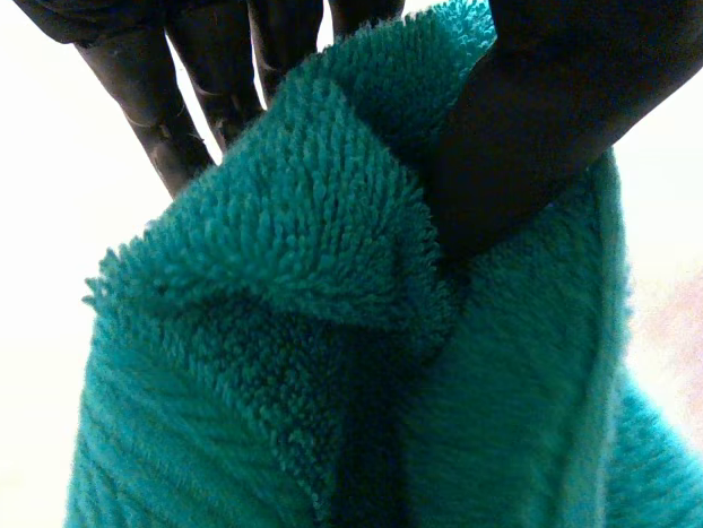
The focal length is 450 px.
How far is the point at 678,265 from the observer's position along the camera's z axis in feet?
3.65

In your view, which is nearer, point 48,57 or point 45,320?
point 45,320

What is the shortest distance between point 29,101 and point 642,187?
1394 mm

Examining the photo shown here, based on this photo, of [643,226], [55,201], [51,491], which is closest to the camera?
[51,491]

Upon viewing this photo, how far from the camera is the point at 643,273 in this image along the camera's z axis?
104.0cm

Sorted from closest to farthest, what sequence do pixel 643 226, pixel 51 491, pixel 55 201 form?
1. pixel 51 491
2. pixel 55 201
3. pixel 643 226

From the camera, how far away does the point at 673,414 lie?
0.87 metres

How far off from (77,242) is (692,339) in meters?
1.23

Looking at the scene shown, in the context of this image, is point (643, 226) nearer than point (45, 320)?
No

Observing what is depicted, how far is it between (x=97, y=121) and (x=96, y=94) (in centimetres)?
5.5

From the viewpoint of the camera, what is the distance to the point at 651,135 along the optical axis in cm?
138.1

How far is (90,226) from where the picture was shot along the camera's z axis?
0.59 metres

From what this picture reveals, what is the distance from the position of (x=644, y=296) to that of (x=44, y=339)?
1.14 metres

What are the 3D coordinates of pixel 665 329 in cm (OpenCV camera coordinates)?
(69.7, 14.6, 97.9)

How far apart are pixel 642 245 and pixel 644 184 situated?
245 mm

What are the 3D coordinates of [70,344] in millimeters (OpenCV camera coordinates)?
(-331, 95, 517)

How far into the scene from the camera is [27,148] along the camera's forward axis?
0.60 metres

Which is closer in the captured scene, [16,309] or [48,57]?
[16,309]

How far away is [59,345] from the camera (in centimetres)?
51.2

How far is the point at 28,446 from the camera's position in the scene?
1.510 feet

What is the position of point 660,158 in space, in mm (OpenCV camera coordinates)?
(936, -319, 1335)

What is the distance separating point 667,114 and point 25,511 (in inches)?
75.58

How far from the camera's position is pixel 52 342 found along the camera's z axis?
511mm
